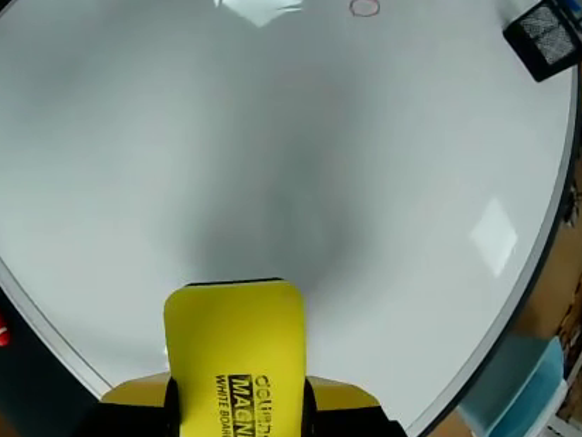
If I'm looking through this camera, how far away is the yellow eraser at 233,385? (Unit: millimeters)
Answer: 82
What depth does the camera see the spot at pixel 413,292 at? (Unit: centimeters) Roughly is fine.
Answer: 19
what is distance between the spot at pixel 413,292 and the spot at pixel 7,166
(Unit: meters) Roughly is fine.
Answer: 0.31
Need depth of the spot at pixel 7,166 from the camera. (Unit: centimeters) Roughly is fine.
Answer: 15
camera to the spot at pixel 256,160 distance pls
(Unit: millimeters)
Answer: 175
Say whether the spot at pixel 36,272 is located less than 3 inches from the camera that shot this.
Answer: no
